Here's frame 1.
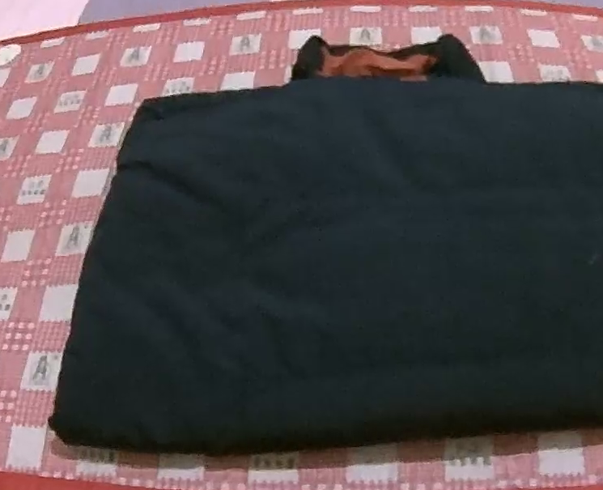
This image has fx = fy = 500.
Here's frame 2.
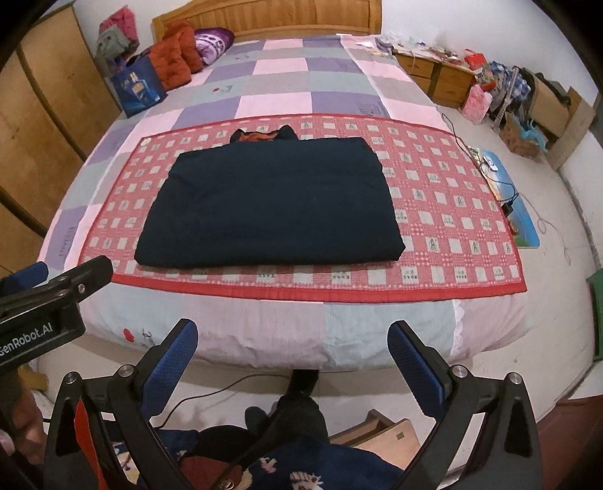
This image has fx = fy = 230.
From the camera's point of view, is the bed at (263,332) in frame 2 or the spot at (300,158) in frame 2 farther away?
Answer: The spot at (300,158) in frame 2.
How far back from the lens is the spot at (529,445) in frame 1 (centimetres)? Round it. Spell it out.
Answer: Thirty-two centimetres.
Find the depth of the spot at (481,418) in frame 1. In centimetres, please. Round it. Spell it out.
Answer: Thirty-two centimetres.
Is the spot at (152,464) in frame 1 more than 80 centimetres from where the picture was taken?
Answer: No.
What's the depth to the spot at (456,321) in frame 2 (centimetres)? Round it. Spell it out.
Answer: Forty-three centimetres.
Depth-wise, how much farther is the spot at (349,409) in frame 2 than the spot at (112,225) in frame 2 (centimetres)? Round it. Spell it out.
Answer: Twenty centimetres.
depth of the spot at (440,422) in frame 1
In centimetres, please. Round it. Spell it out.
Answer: Thirty-three centimetres.
